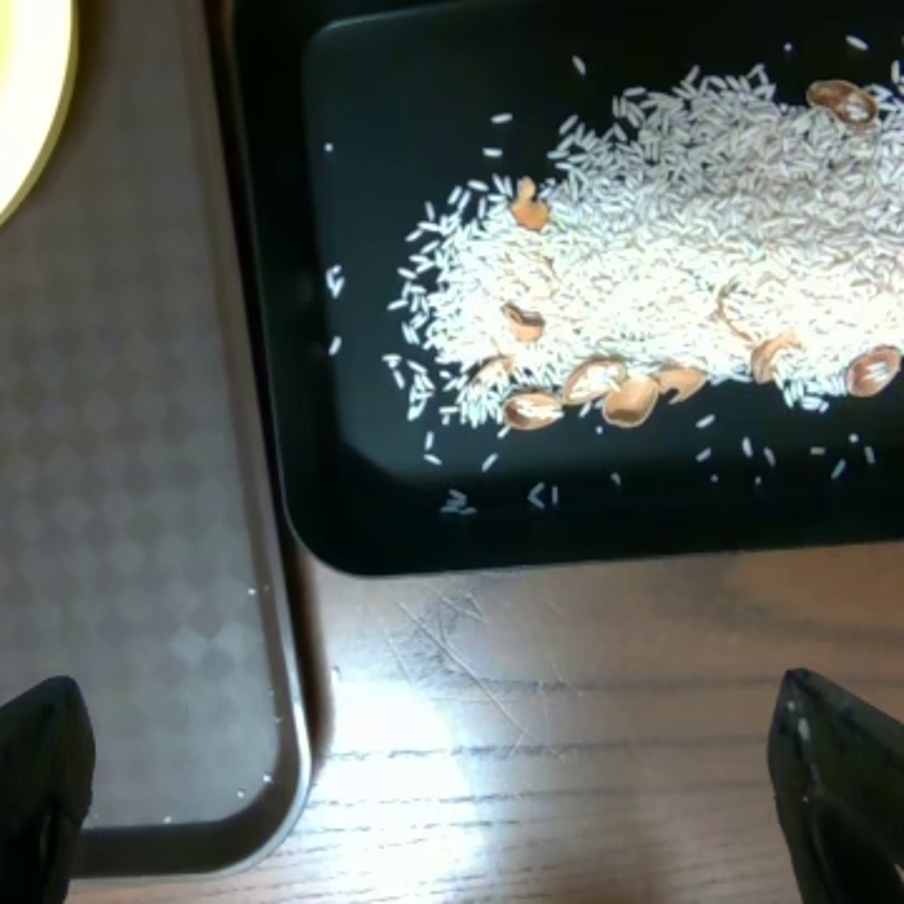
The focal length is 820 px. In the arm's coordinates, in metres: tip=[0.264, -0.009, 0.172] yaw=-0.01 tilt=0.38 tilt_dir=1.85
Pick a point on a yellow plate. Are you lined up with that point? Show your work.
Yellow plate: pixel (6, 36)
Going straight down, the gripper lands at: (478, 514)
Offset right in the picture ≈ -0.160 m
Offset up in the picture ≈ 0.161 m
Picture right, in the arm's axes = (cos(yaw), sin(yaw)) = (cos(-0.01), sin(-0.01)) = (1.000, -0.010)
Picture up, in the arm's axes = (-sin(yaw), cos(yaw)) = (0.010, 1.000)
Move = offset right × picture right + offset up × picture up = -0.160 × (1.000, -0.010) + 0.161 × (0.010, 1.000) = (-0.158, 0.163) m
New position = tip + move = (0.264, -0.009) + (-0.158, 0.163) = (0.106, 0.154) m
Distance to move = √((-0.158)² + 0.163²) = 0.227 m
Lined up (within 0.02 m)? 0.227 ≥ 0.02, so no
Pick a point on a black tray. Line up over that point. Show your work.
Black tray: pixel (367, 76)
Going straight down, the gripper lands at: (478, 514)
Offset right in the picture ≈ -0.037 m
Offset up in the picture ≈ 0.146 m
Picture right, in the arm's axes = (cos(yaw), sin(yaw)) = (cos(-0.01), sin(-0.01)) = (1.000, -0.010)
Picture up, in the arm's axes = (-sin(yaw), cos(yaw)) = (0.010, 1.000)
Move = offset right × picture right + offset up × picture up = -0.037 × (1.000, -0.010) + 0.146 × (0.010, 1.000) = (-0.036, 0.146) m
New position = tip + move = (0.264, -0.009) + (-0.036, 0.146) = (0.228, 0.137) m
Distance to move = √((-0.036)² + 0.146²) = 0.150 m
Already lined up (within 0.02 m)? 0.150 ≥ 0.02, so no
